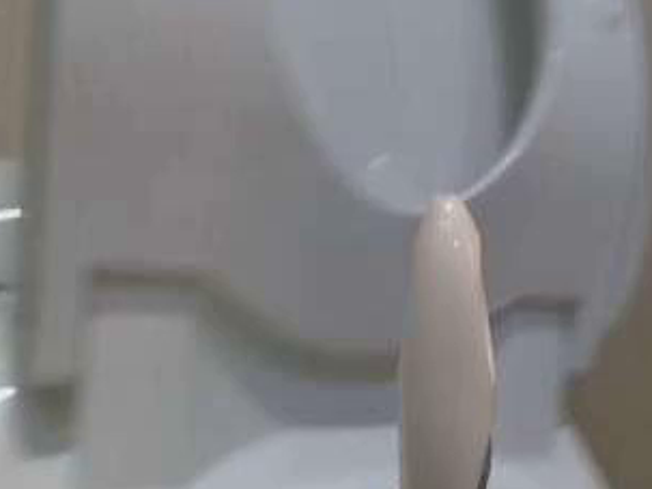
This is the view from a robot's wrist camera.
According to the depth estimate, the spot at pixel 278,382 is 406 millimetres from the camera.
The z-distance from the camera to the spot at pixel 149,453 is 361 millimetres.
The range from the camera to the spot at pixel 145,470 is 361 millimetres.
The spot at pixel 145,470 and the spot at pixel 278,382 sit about 82 millimetres from each other.
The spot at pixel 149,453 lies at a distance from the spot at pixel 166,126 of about 124 millimetres.
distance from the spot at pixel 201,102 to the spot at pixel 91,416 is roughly 126 millimetres
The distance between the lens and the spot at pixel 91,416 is 351 millimetres.
